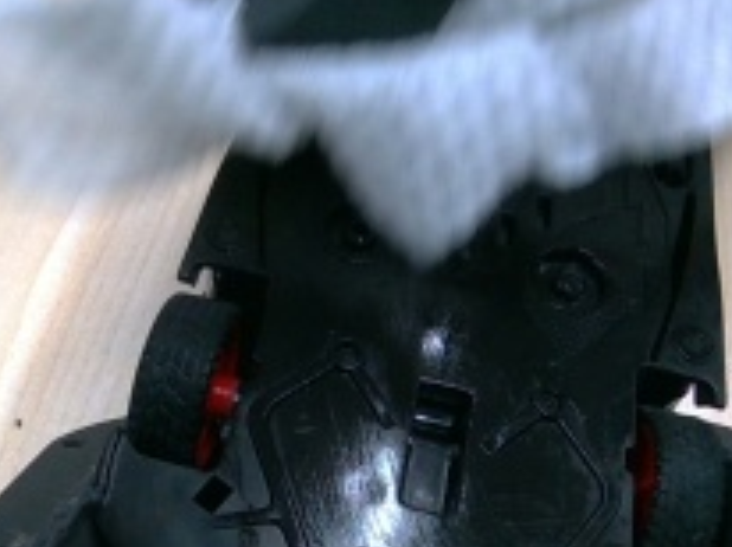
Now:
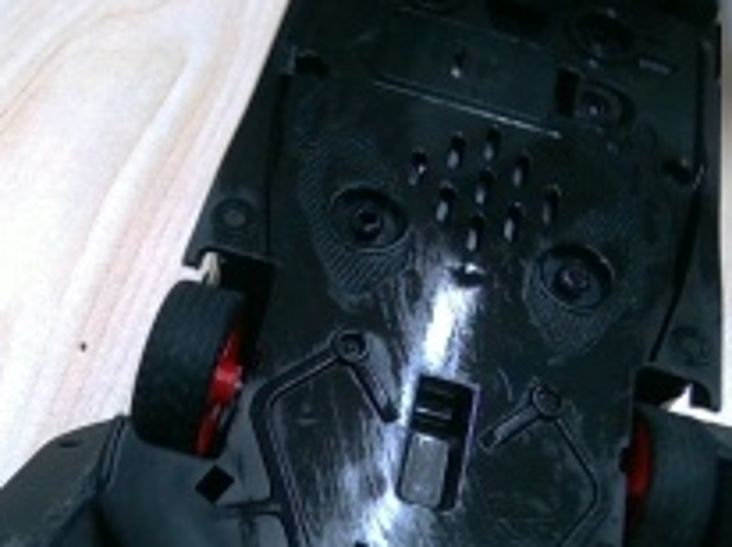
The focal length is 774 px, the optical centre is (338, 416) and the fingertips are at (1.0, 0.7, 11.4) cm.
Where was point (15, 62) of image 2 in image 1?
out of view
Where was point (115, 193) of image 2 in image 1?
[48, 267]
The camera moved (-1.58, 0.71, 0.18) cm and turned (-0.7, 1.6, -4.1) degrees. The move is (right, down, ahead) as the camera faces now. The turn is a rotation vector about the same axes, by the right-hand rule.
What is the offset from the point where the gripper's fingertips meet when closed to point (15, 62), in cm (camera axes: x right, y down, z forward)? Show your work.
Match in image 1: out of view, so can't triangulate
Estimated depth ≈ 16.4 cm
Right of the camera = (x - centre x) × depth / focal length = (15 - 338) × 16.4 / 774 = -6.8 cm
Down from the camera = (y - centre y) × depth / focal length = (62 - 416) × 16.4 / 774 = -7.5 cm
Offset = (right, down, depth) - fingertips = (-6.8, -7.5, 16.4) - (1.0, 0.7, 11.4) = (-7.8, -8.2, 5.0) cm
If I closed now, would that point be between the fingertips? no
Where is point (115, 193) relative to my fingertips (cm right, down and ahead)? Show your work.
Match in image 1: (48, 267)
Lens distortion: small
Without the rotation = (48, 267) rotated by (0.7, -1.6, 4.1) degrees = (34, 234)
Shift in x = 34 - 115 = -81 px
Pixels from centre = 34 - 338 = -304 px
Depth = (focal length × move right - pixels from centre × move ahead) / shift = (774 × (-1.58) - (-304) × 0.18) / (-81) = (-1222.92 - (-54.72)) / (-81) = -1168.2 / (-81) = 14.4 cm
Right of the camera = (x - centre x) × depth / focal length = (115 - 338) × 14.4 / 774 = -4.1 cm
Down from the camera = (y - centre y) × depth / focal length = (193 - 416) × 14.4 / 774 = -4.1 cm
Offset = (right, down, depth) - fingertips = (-4.1, -4.1, 14.4) - (1.0, 0.7, 11.4) = (-5.1, -4.8, 3.0) cm
If I closed now, would that point be between the fingertips? no
